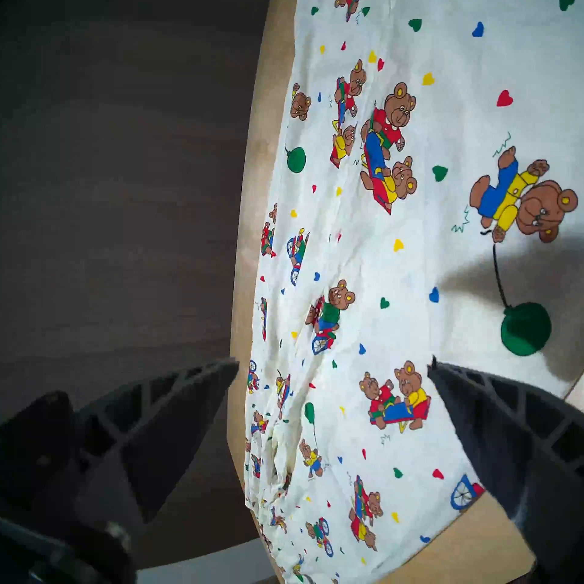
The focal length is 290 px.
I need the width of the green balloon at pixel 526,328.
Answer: about 0.9 in
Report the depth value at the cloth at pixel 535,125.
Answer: about 4.9 in
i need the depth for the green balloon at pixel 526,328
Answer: about 5.3 in
